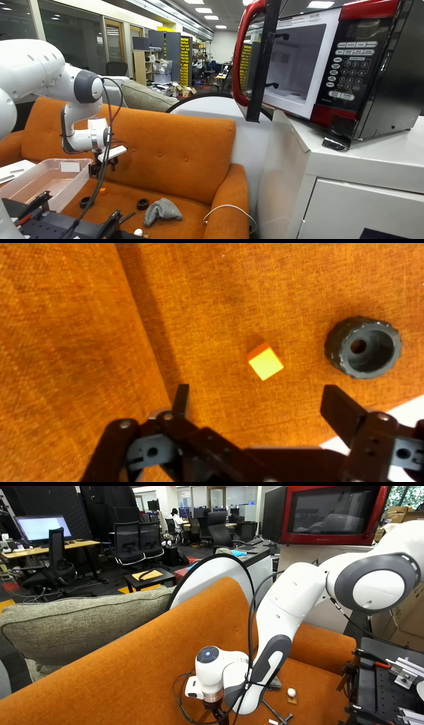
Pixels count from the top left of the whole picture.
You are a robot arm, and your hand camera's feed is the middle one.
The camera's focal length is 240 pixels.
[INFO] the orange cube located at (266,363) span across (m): 0.026
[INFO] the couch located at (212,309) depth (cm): 24.8
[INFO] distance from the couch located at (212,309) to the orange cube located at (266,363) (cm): 7.7
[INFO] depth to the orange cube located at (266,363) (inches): 9.3
